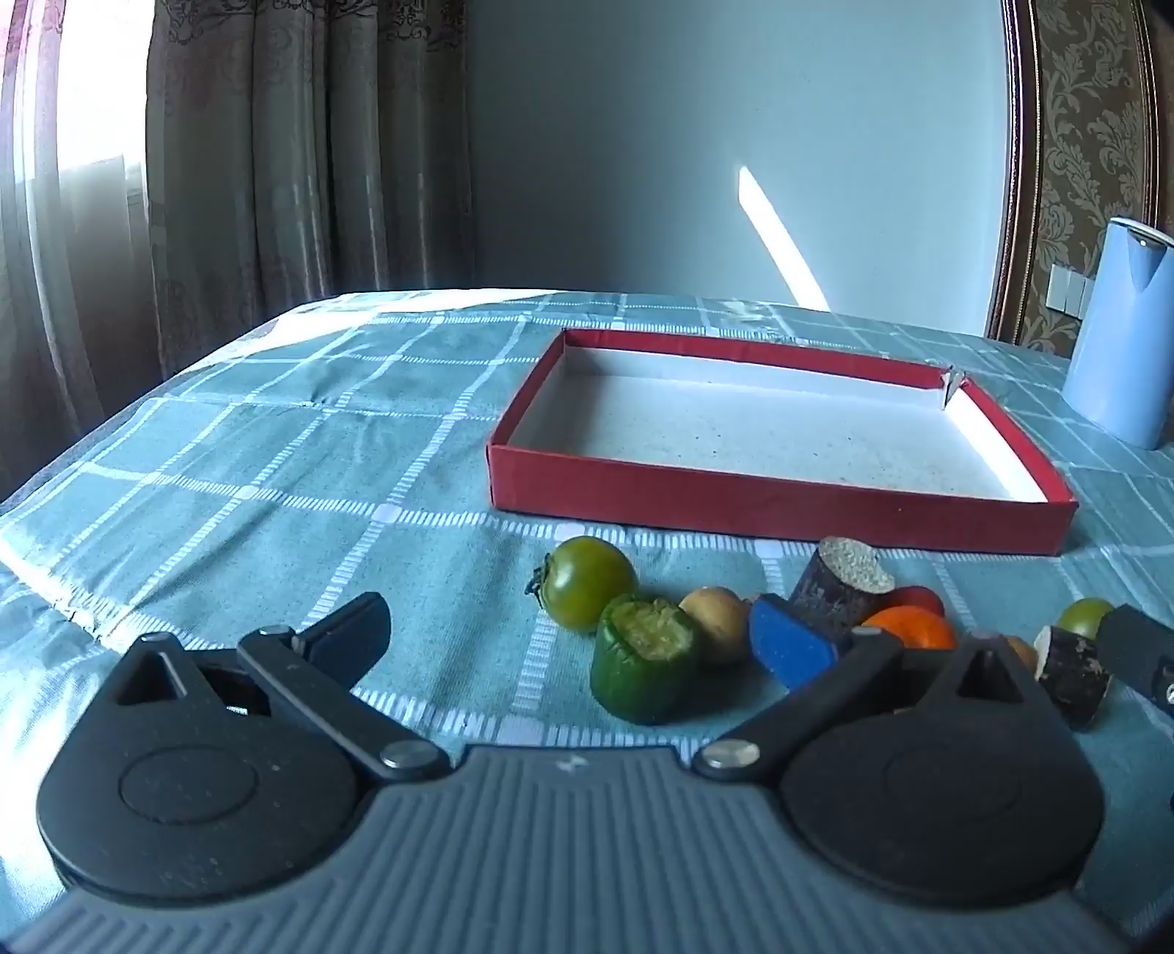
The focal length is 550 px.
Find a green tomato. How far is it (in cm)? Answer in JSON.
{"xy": [585, 574], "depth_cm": 18.4}
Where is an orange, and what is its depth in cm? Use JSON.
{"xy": [919, 627], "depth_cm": 14.4}
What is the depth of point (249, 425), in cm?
33.4
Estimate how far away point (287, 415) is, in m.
0.35
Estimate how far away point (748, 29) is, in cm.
82.9
